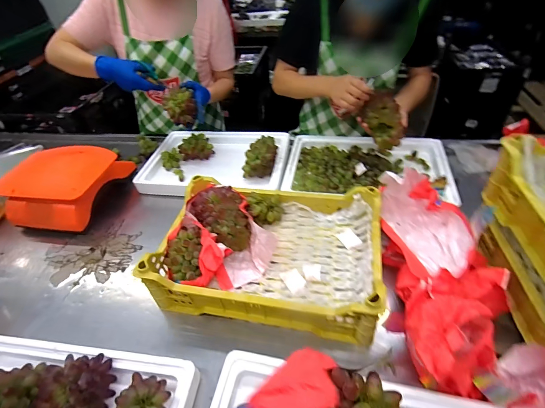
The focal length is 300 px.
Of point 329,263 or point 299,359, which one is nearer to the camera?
point 299,359

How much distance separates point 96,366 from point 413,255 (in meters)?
0.599

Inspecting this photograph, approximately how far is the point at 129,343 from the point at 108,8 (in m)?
0.919

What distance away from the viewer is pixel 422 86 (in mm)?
881

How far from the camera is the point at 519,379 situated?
18.99 inches

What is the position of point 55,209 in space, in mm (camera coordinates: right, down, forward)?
(-563, 15, 775)

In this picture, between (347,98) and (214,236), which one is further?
(347,98)

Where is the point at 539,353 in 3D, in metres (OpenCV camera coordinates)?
(0.393, 0.220, 0.439)

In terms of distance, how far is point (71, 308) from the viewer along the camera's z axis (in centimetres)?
66.3

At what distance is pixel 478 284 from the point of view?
1.727ft

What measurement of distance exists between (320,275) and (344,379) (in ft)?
0.950

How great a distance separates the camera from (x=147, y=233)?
2.653 ft

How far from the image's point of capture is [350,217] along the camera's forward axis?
703 millimetres

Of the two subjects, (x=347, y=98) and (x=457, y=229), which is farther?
(x=347, y=98)

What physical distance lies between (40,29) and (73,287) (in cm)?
132.8

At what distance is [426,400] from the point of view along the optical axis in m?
0.456

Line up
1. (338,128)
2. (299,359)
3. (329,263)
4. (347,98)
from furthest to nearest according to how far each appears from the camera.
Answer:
(338,128)
(347,98)
(329,263)
(299,359)

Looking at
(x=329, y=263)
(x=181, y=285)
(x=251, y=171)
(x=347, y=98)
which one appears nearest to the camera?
(x=181, y=285)

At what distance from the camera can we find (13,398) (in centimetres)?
44.6

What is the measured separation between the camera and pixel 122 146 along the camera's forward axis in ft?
3.936

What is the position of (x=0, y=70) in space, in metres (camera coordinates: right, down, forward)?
(-1.121, -0.549, 1.230)

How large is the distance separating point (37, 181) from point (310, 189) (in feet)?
2.423

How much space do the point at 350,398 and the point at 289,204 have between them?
472 millimetres
